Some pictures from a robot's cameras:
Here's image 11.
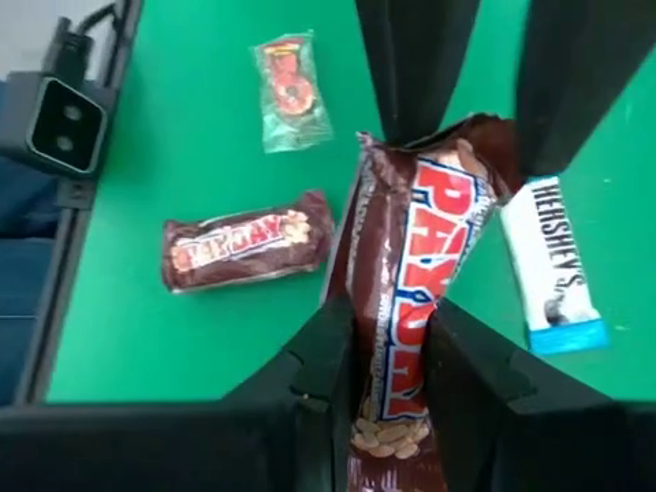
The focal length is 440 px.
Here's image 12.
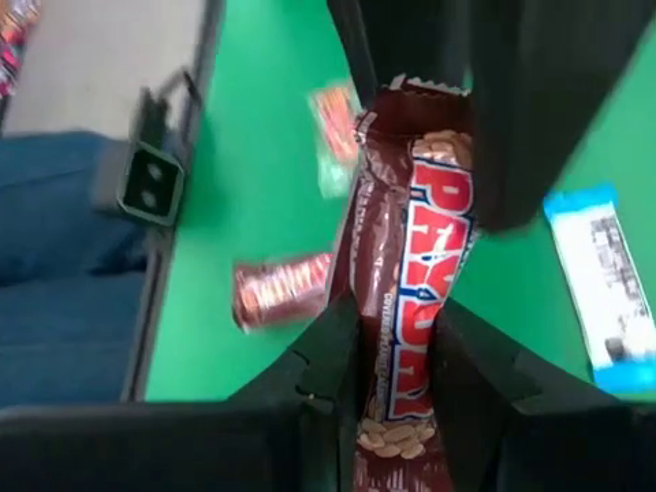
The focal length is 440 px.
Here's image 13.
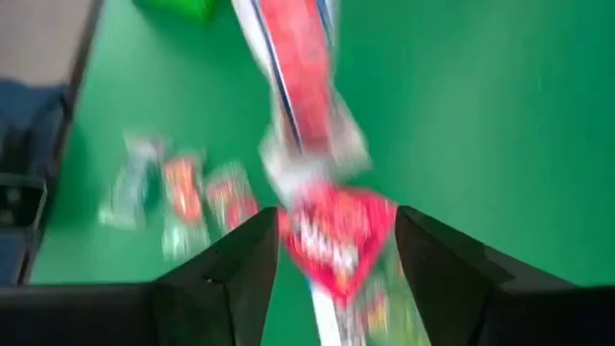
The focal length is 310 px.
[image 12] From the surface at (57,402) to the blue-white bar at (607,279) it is 537 mm.
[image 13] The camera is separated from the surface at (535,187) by 194 mm.
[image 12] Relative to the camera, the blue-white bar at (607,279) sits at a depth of 203 mm.
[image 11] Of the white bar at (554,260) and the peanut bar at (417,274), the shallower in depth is the peanut bar.
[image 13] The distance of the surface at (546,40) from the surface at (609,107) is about 57 mm.
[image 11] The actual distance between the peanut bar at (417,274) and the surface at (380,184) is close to 20 mm.
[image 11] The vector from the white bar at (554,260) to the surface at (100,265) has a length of 252 mm.
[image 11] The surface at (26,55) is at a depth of 1374 mm.
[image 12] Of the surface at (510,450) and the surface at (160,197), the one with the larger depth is the surface at (160,197).
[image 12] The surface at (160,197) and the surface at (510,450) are 273 mm apart.
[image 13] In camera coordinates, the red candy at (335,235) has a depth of 204 mm.
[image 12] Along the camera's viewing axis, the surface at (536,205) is 83 mm out.
